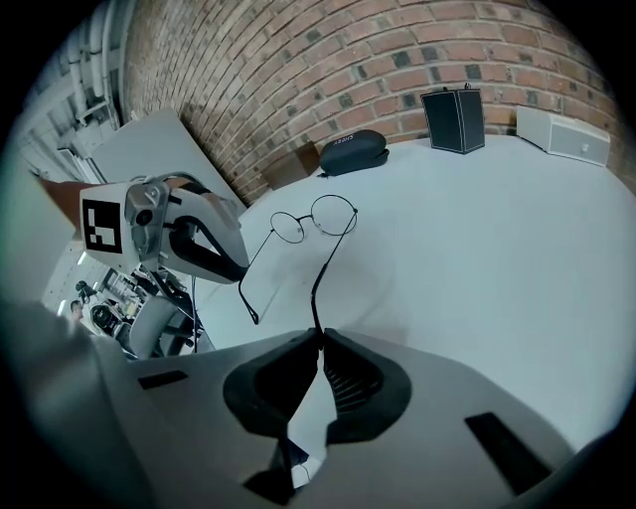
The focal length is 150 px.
Report the point-to-point distance between the surface at <433, 141> and the surface at <240, 173>. [mm] A rough figure will do. Return JSON. -> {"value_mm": 902}
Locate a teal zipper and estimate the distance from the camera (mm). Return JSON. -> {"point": null, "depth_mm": null}
What's the 3D distance the surface at <282, 257> to the surface at <424, 244> in mm? A rough figure will do. Return JSON. -> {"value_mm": 176}
